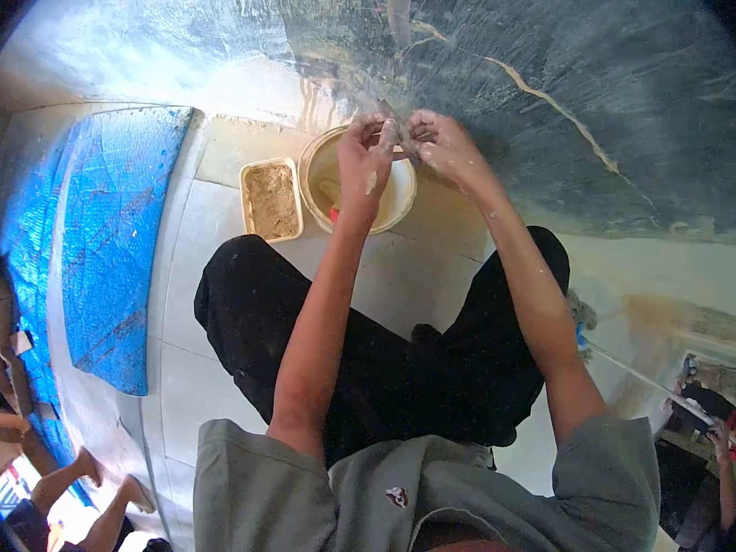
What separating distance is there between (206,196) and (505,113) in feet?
1.971

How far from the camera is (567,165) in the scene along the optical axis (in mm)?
346

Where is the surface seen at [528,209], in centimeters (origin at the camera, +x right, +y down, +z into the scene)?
(34.9, -14.6, 53.7)

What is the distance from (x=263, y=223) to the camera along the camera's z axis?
55.7 centimetres

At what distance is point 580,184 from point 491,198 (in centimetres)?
27.6

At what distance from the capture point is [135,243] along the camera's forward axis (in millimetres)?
497

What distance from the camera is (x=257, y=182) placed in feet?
1.787

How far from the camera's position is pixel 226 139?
54.2 cm

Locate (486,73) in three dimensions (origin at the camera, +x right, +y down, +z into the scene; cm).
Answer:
(13.4, -23.2, 24.0)

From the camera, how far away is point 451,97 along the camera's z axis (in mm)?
312

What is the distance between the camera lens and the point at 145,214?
0.496 meters

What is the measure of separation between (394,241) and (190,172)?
52.0 centimetres

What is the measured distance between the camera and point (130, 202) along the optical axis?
1.581 ft

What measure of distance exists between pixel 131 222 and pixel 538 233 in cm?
82.4

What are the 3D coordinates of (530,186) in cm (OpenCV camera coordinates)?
(31.0, -17.3, 45.8)

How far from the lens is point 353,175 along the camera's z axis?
0.949 feet
